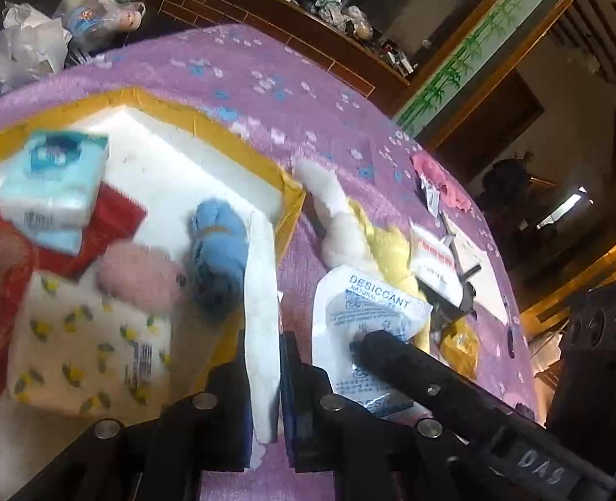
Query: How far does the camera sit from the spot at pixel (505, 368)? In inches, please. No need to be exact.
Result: About 17 inches.
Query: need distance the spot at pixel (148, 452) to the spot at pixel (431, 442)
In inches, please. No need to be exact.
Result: About 3 inches.
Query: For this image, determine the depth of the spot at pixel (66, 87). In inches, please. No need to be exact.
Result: About 8 inches.
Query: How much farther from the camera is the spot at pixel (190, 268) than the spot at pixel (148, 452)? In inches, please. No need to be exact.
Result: About 5 inches.
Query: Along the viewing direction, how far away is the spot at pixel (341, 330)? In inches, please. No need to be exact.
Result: About 6 inches.
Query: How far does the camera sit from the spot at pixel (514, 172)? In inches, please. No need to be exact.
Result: About 109 inches.
